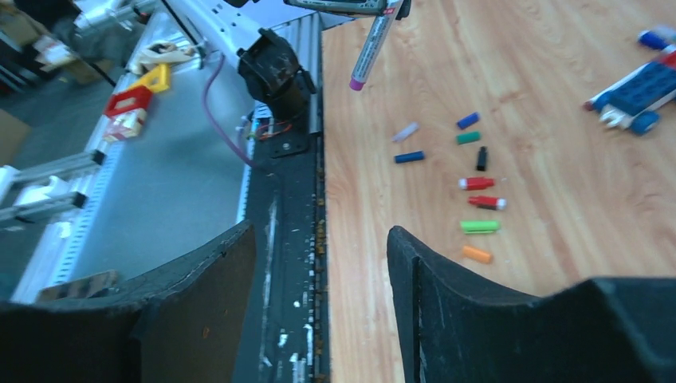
[INFO] pixel <478, 175> camera distance: 44.1 cm
[INFO] pixel <249, 336> observed depth: 42.9 cm
[INFO] measured distance pixel <81, 82> to pixel <554, 135>: 376.5 cm
[INFO] depth at pixel <554, 135>: 43.5 cm
[INFO] depth to pixel <202, 120>: 70.8 cm
[INFO] farther of pixel <81, 82> and pixel <340, 227>: pixel <81, 82>
[INFO] pixel <281, 290> camera distance: 44.9 cm
